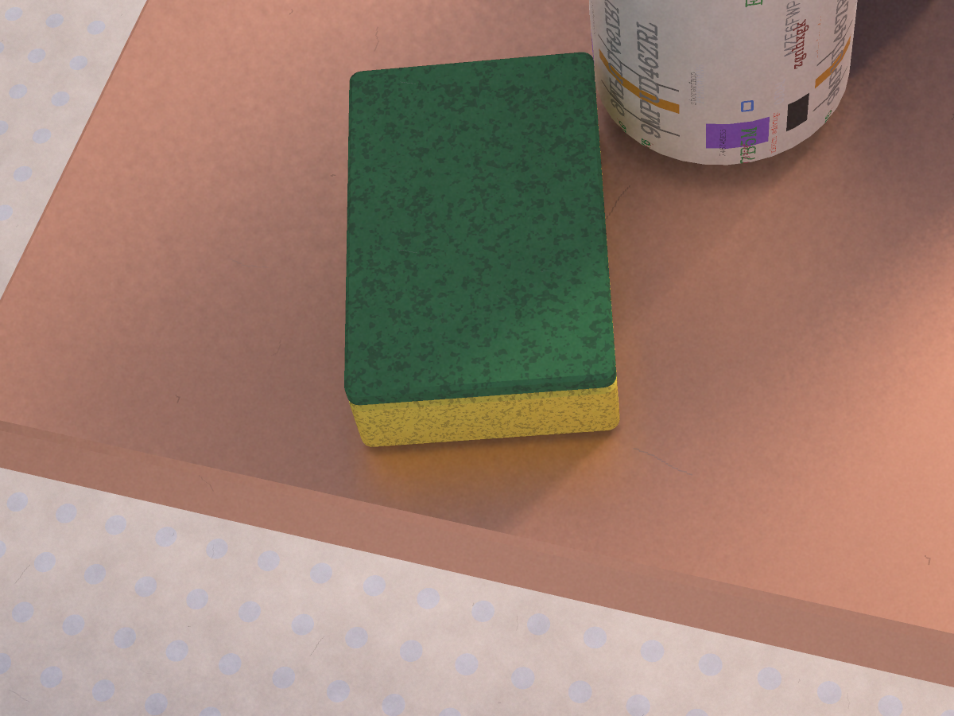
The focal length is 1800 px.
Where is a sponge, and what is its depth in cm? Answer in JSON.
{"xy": [477, 253], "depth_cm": 45.6}
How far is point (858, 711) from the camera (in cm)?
130.9
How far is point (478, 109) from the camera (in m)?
0.480
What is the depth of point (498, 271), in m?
0.453
